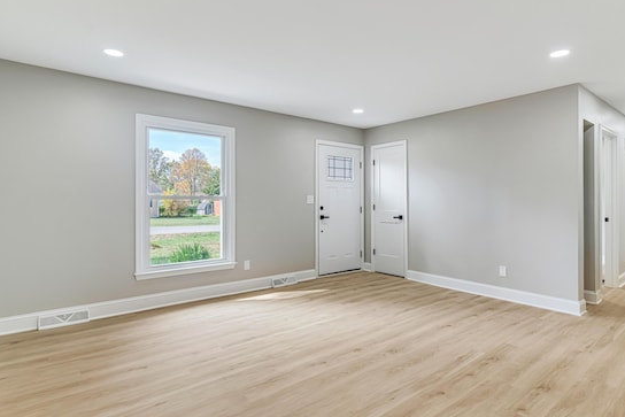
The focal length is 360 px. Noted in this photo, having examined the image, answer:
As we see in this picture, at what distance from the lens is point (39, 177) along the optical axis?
364 cm

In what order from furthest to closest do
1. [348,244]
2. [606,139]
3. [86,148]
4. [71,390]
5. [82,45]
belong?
1. [348,244]
2. [606,139]
3. [86,148]
4. [82,45]
5. [71,390]

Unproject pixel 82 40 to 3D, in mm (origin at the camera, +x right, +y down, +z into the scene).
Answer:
(-1863, -1364, 2991)

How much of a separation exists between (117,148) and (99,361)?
7.20ft

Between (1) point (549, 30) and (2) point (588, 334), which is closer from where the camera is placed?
(1) point (549, 30)

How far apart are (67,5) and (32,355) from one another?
2662 millimetres

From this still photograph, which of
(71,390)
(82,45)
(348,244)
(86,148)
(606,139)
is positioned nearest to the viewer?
(71,390)

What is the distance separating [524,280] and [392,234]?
7.01 ft

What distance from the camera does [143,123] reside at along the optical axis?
4.20 metres

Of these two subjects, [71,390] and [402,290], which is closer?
[71,390]

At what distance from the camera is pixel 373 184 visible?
6.33m

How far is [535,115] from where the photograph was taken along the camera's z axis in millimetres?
4127

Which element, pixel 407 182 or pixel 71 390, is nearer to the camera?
pixel 71 390

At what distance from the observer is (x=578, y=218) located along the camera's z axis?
12.5 ft

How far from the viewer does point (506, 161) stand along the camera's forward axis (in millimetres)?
4447

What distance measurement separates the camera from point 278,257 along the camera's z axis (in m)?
5.39

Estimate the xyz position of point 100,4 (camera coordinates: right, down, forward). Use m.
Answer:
(-1.39, -1.35, 2.41)

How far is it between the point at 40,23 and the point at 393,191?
188 inches

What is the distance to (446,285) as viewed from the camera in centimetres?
516

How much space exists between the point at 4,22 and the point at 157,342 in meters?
2.74

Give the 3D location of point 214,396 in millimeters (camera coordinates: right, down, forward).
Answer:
(-617, 1190, 2390)

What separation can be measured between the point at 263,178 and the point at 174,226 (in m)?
1.38

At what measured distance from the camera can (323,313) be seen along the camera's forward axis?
4.07 metres
